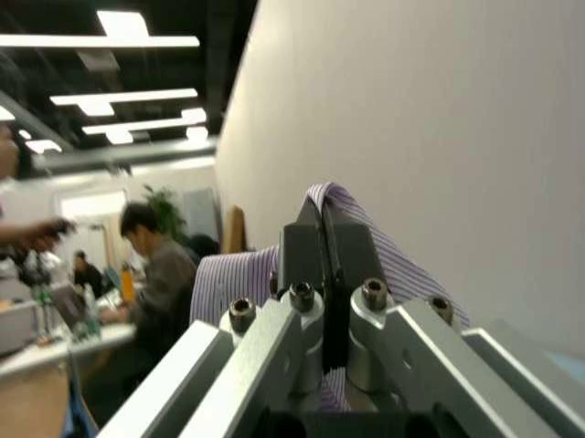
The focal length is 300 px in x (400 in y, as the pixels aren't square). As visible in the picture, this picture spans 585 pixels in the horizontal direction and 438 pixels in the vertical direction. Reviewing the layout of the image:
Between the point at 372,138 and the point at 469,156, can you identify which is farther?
the point at 372,138

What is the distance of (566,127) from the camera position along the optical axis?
462mm

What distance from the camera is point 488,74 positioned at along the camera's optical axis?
564mm

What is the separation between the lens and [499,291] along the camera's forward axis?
0.60 metres

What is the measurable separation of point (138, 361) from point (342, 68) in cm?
153.3

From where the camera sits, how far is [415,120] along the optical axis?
29.58 inches

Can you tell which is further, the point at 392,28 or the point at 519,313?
the point at 392,28

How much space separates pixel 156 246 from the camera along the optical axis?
5.532ft

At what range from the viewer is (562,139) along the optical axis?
1.536 feet

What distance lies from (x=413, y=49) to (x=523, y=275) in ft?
1.49

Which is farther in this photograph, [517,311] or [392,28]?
[392,28]

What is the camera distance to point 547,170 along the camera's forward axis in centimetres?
49.3

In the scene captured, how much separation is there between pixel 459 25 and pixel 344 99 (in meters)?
0.47

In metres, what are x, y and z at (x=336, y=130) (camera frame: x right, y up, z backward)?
(0.180, 0.252, -1.127)

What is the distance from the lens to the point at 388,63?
816 mm

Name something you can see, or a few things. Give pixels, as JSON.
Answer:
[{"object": "striped cloth", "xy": [400, 269]}]

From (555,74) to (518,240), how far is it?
220mm

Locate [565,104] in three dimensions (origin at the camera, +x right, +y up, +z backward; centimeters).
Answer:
(43.1, 13.4, -46.0)
